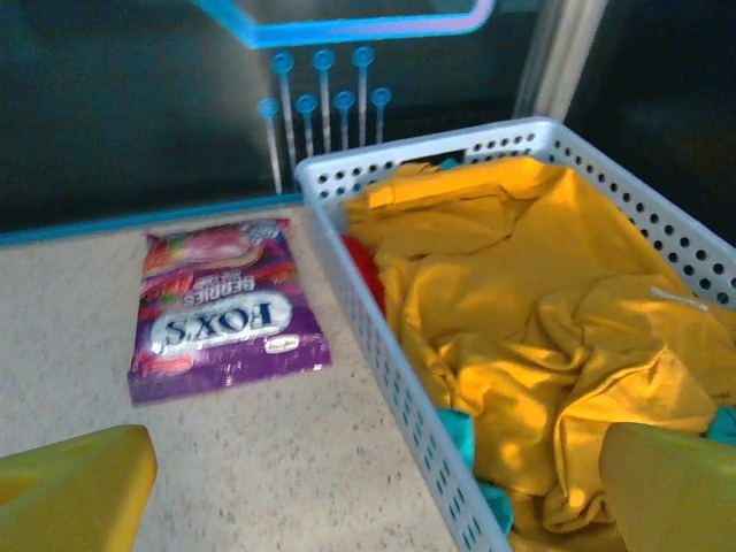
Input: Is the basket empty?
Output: No, it has cloth in it.
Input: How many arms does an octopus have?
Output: Eight arms
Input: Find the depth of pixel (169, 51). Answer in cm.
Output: Approx. 36.3 centimeters
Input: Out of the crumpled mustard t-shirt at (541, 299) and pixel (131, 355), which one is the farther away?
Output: Pixel (131, 355)
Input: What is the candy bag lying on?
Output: It's lying on a pale, speckled surface.
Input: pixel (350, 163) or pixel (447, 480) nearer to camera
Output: Pixel (447, 480)
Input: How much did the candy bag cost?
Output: I can't tell its price from the photo.
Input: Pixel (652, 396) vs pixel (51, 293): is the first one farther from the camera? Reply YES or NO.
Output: NO
